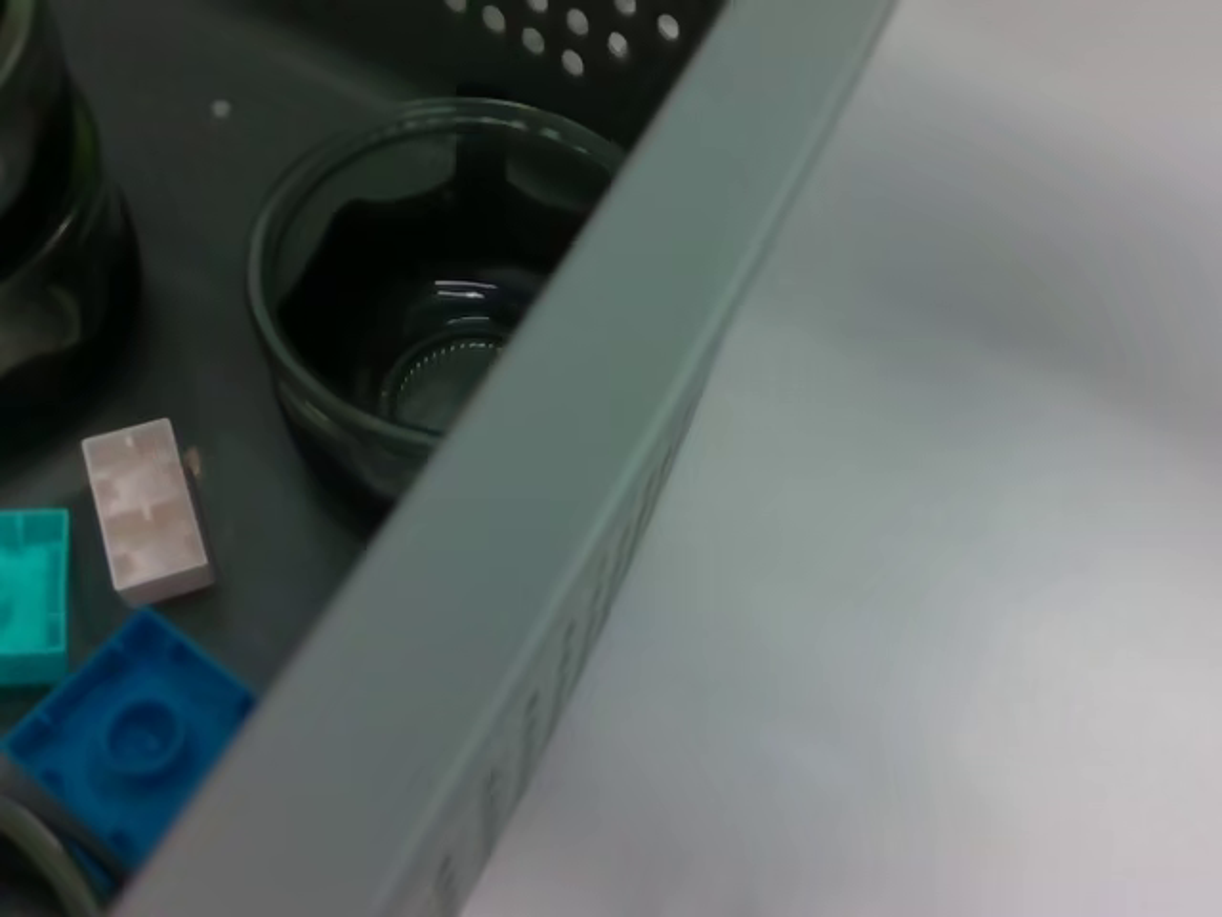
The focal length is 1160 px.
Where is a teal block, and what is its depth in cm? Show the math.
Pixel: (31, 533)
Edges: (34, 511), (34, 684)
Span in pixels = 684 - 511 = 173 px
Actual span ~ 3.2 cm
Depth = focal length * actual span / span in pixels = 1160 * 3.2 / 173 = 21.5 cm
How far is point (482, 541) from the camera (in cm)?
6.0
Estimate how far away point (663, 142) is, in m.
0.074
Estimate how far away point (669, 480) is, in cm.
24.1
